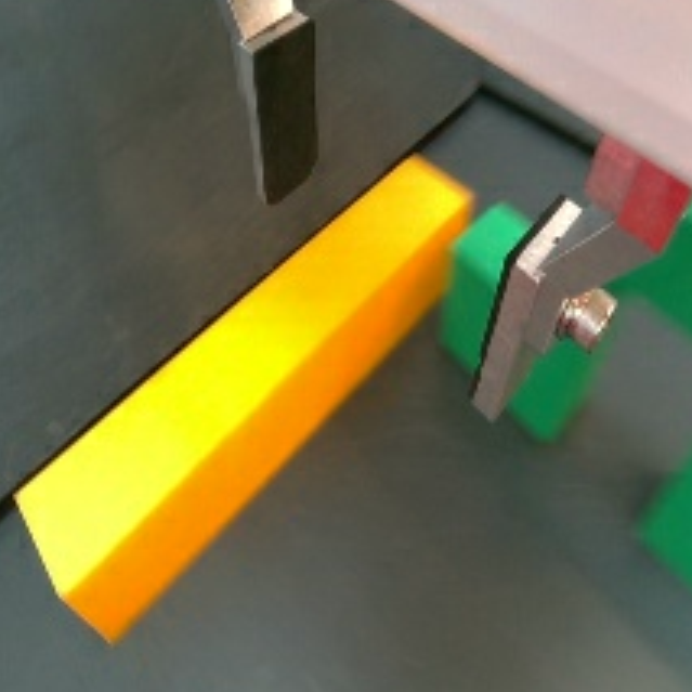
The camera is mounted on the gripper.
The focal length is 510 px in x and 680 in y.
How far is point (x=498, y=690) to point (x=417, y=294)? Measure in cm. No need to be exact. Approximately 13 cm
In terms of depth, which comes first from the camera: point (x=261, y=316) or point (x=563, y=242)? Point (x=563, y=242)
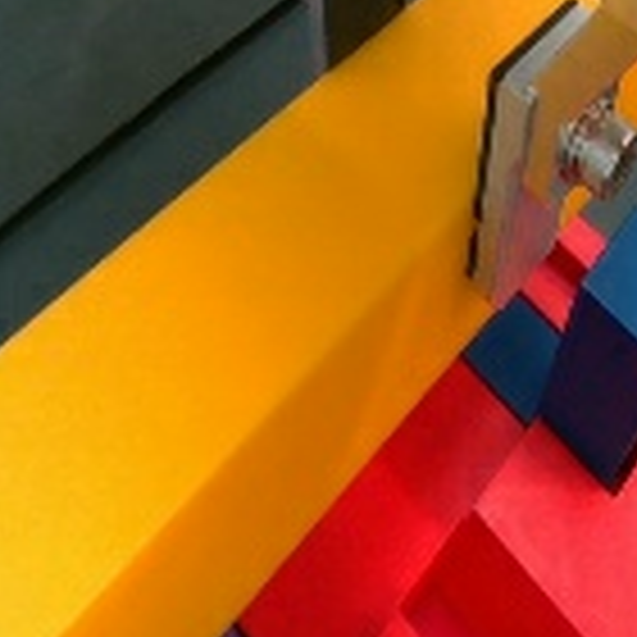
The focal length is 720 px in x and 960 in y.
How far is point (x=97, y=197) to point (x=475, y=411)? Measure in cm. No need to be exact. Approximately 20 cm
In terms of depth, which comes first from the camera: point (x=288, y=15) or point (x=439, y=329)? Point (x=439, y=329)
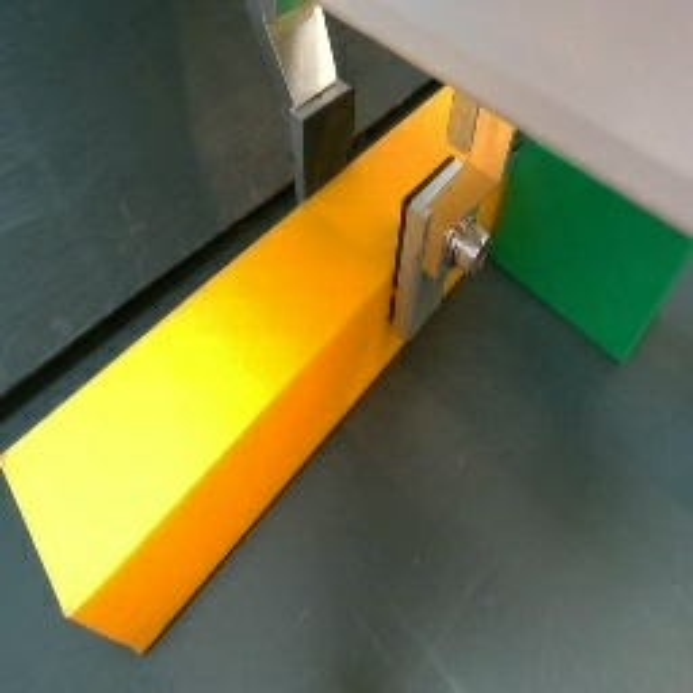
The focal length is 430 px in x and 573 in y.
How far is point (x=272, y=548) to point (x=480, y=125)? Measure in cm. No need to be exact. Approximately 11 cm
In terms of depth, which comes first from the camera: point (x=510, y=361) or point (x=345, y=521)? Point (x=345, y=521)
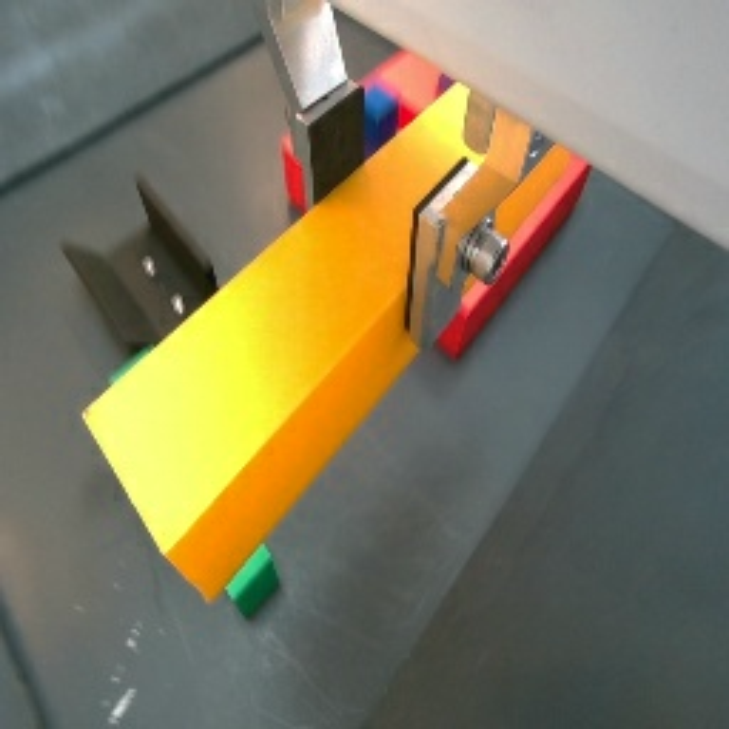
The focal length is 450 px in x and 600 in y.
How far is point (x=189, y=505) to point (x=249, y=132)? Measure in cm. No need to be exact. Approximately 49 cm
In terms of depth, which comes first from the camera: point (x=408, y=496) or point (x=249, y=132)? Point (x=408, y=496)
